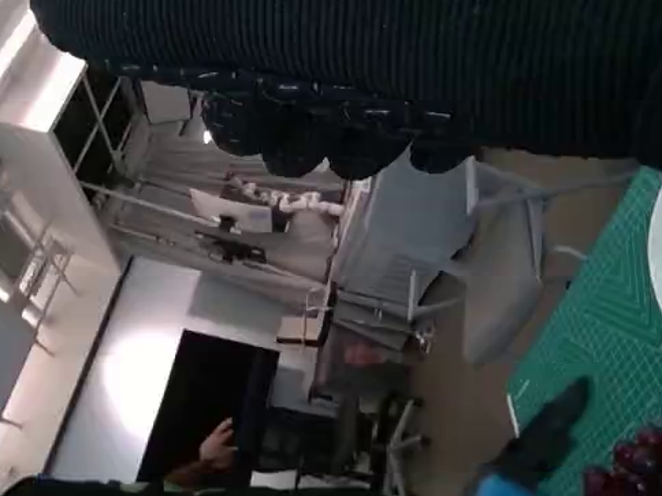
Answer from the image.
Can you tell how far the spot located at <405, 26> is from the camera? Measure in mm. approx. 67 mm
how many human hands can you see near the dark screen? There is one hand visible near the dark screen.
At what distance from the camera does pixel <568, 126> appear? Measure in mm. approx. 65 mm
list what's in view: I can see a black ribbed gripper part, a green patterned mat, dark red grapes, part of a white round item, light-coloured chairs, a dark screen, a person's hand and a cluttered workbench.
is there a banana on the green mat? No, there's no banana visible on the green mat.
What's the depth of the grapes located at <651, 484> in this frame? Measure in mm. approx. 345 mm
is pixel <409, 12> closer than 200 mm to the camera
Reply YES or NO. YES
